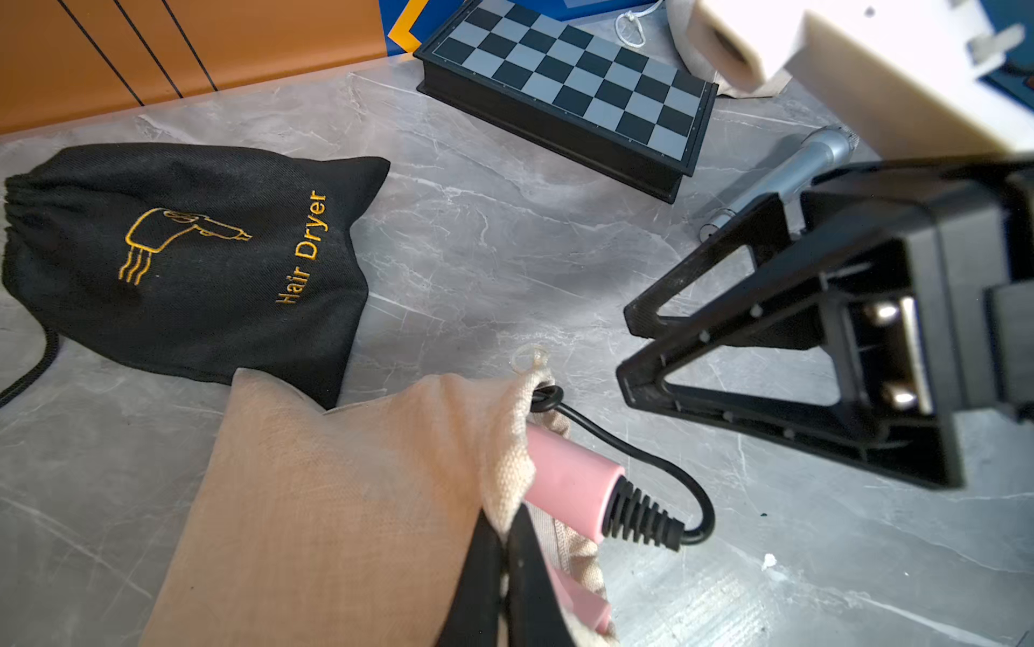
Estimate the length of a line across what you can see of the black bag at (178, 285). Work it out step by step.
Physical size ≈ 14.9 cm
Endpoints: (164, 373), (202, 146)
Size in the image = √((202 − 164)² + (373 − 146)²) = 230 px
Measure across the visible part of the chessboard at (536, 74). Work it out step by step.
Physical size ≈ 31.3 cm
Endpoints: (438, 31), (699, 146)
Size in the image = √((699 − 438)² + (146 − 31)²) = 285 px
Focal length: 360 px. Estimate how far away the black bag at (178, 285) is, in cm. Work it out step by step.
Depth = focal length × physical size / size in the image = 360 × 14.9 / 230 = 23.3 cm
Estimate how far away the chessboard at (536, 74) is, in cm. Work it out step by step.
Depth = focal length × physical size / size in the image = 360 × 31.3 / 285 = 39.5 cm
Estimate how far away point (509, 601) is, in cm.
6.5
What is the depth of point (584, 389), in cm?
29.5
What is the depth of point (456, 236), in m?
0.344
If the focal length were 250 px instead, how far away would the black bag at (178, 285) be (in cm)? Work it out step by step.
Depth = focal length × physical size / size in the image = 250 × 14.9 / 230 = 16.2 cm
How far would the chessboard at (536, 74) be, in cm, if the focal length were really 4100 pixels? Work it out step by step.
Depth = focal length × physical size / size in the image = 4100 × 31.3 / 285 = 450.3 cm
